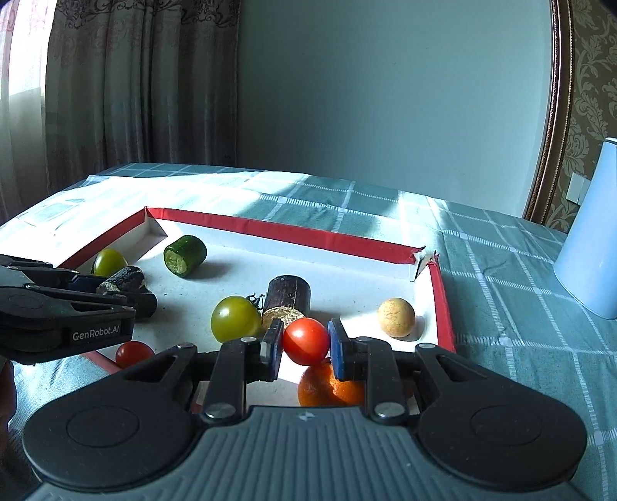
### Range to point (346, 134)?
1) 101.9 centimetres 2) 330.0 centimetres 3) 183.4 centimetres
1

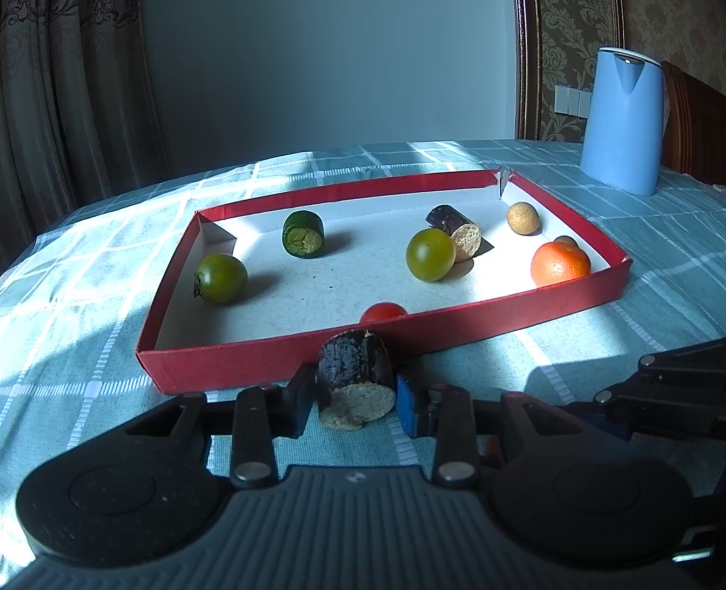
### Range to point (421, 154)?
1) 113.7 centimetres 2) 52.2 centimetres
2

